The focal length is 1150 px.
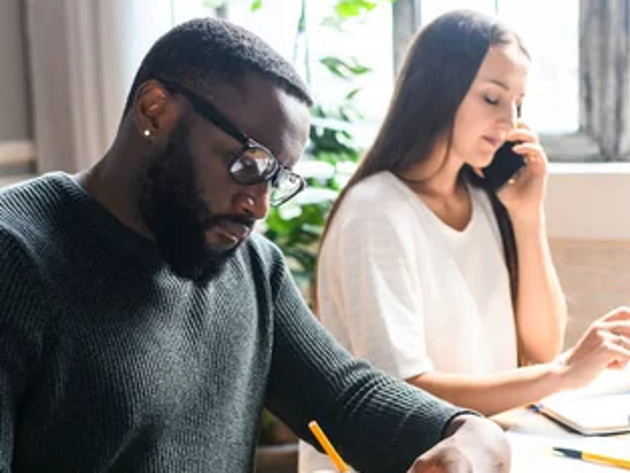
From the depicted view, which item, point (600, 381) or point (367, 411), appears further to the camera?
point (600, 381)

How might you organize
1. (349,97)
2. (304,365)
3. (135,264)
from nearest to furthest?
(135,264), (304,365), (349,97)

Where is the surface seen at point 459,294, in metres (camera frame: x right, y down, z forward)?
(0.26, 0.11, 2.07)

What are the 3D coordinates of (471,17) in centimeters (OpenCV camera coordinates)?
(29, -40, 211)

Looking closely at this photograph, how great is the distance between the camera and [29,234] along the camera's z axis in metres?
1.28

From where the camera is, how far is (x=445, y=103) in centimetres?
208

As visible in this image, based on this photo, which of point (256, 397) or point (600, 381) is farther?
point (600, 381)

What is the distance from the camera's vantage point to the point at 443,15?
2.13 m

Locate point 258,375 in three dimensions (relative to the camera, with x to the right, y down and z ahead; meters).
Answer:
(-0.08, 0.19, 1.55)

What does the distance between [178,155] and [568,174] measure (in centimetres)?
218

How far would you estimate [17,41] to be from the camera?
3.63 meters

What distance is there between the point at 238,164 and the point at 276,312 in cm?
34

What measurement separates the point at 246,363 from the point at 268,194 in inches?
9.8

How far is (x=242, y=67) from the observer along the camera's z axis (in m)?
1.33

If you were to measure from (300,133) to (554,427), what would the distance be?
23.2 inches

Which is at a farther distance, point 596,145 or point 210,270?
point 596,145

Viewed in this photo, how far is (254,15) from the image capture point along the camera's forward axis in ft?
13.0

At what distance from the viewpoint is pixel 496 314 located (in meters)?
2.16

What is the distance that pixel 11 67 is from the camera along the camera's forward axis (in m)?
3.61

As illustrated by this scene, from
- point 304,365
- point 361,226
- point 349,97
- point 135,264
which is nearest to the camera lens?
point 135,264

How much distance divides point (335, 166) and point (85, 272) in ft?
7.20

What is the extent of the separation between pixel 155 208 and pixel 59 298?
167 millimetres

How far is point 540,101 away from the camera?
3.64 metres
